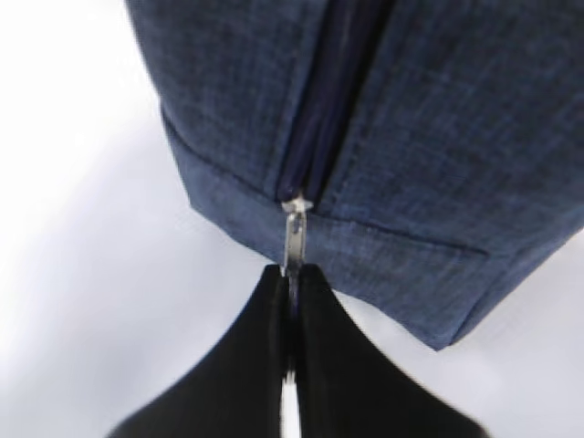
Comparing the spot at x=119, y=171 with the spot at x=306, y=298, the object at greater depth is the spot at x=119, y=171.
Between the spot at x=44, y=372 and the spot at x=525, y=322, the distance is 20.0 cm.
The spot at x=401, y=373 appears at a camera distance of 7.2 cm.
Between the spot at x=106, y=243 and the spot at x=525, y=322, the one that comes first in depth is the spot at x=525, y=322.
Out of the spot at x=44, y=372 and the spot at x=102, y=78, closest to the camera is the spot at x=44, y=372.
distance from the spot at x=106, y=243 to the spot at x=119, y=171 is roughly 4.0 cm
